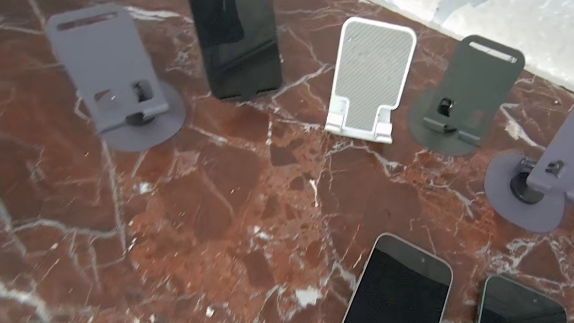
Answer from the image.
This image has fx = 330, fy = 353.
Planning a pinch grasp: is the grey phone stand located at x=137, y=110 narrower than the 40 millimeters finger gap? Reply YES or NO. NO
